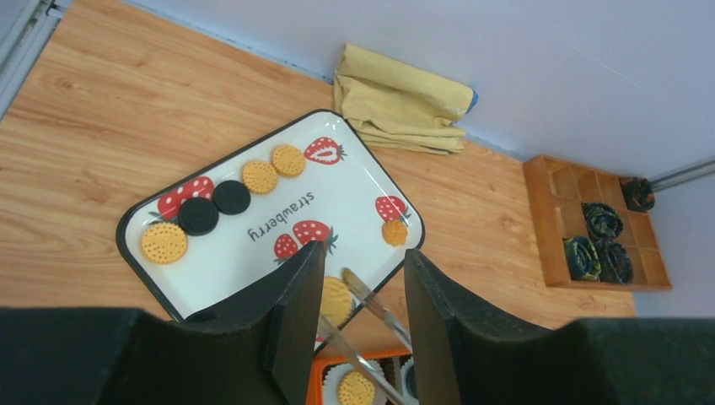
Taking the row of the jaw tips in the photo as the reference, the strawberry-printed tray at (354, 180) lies above it.
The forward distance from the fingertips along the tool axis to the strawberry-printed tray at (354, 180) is 0.309 m.
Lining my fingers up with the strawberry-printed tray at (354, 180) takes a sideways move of 0.020 m to the left.
